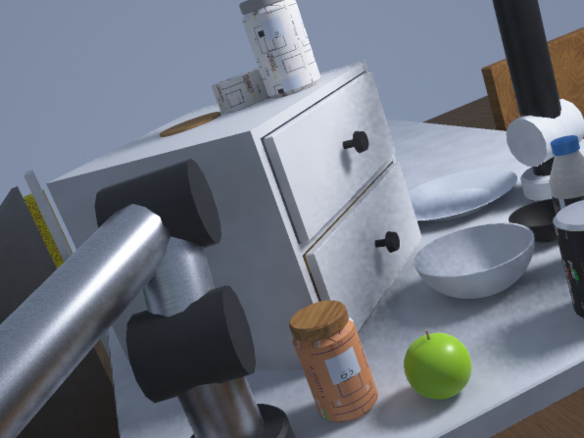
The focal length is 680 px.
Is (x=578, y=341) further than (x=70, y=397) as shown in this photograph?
No

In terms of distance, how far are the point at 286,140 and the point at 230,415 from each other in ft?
0.960

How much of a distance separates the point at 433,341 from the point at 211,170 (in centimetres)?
29.6

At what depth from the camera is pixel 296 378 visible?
786 millimetres

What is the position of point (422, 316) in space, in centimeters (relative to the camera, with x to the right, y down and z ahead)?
(15.8, 11.7, 82.5)

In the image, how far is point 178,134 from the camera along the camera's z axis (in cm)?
88.7

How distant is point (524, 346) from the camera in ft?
2.272

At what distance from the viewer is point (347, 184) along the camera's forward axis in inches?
33.21

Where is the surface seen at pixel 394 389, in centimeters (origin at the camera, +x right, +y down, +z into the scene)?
(10.5, 17.4, 69.9)

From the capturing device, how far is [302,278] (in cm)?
74.9

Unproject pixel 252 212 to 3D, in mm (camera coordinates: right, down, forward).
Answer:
(-43, -7, 742)

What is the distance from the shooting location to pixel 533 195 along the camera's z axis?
103.9cm

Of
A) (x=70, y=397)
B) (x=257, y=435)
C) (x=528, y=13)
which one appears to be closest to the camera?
(x=257, y=435)

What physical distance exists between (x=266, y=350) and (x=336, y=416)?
0.171 metres

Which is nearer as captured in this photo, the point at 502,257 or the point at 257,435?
the point at 257,435

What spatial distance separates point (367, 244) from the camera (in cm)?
86.8

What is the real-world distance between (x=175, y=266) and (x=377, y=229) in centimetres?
36.3

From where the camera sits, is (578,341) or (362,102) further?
(362,102)

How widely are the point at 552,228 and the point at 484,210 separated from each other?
0.722 ft

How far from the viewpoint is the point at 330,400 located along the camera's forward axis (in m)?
0.662

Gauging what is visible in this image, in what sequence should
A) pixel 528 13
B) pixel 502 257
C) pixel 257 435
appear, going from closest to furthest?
pixel 257 435 → pixel 502 257 → pixel 528 13

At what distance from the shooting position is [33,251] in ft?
6.712

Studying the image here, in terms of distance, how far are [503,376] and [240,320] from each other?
0.259 m
